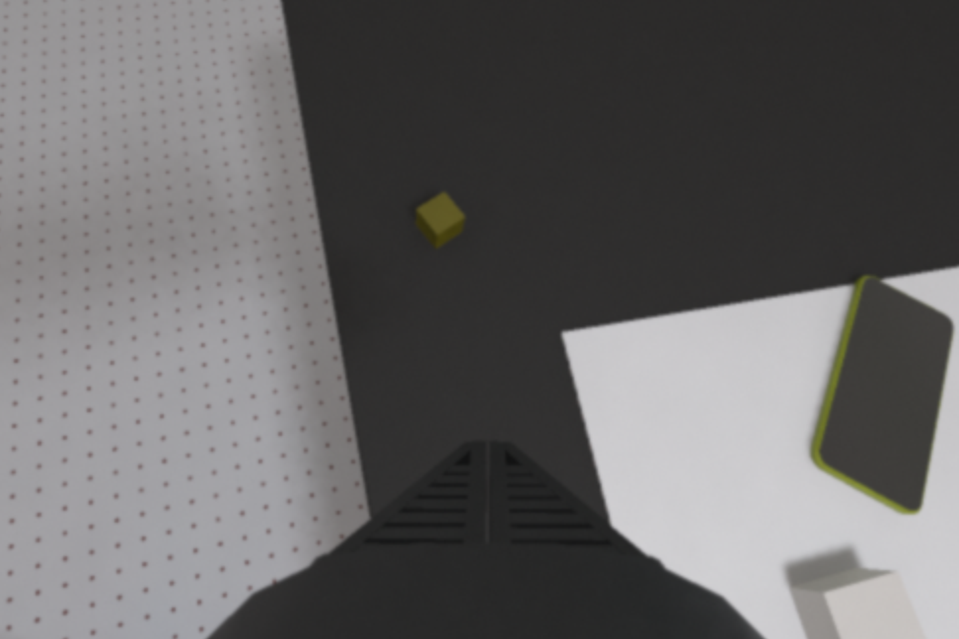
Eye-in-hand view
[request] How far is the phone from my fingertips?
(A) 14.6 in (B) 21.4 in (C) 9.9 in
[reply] (A) 14.6 in
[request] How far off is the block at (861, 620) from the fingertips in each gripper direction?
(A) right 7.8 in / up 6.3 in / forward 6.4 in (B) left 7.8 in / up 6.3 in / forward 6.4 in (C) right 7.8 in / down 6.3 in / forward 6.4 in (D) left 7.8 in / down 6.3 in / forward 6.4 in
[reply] (C) right 7.8 in / down 6.3 in / forward 6.4 in
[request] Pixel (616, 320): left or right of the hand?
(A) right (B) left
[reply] (A) right
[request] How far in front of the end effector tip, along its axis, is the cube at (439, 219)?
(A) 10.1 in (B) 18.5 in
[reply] (A) 10.1 in
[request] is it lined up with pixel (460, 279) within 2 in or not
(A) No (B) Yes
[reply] (B) Yes
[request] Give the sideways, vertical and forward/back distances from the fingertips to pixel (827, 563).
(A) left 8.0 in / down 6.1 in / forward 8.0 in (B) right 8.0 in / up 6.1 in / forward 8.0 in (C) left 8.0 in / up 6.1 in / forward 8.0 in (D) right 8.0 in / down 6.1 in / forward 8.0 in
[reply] (D) right 8.0 in / down 6.1 in / forward 8.0 in
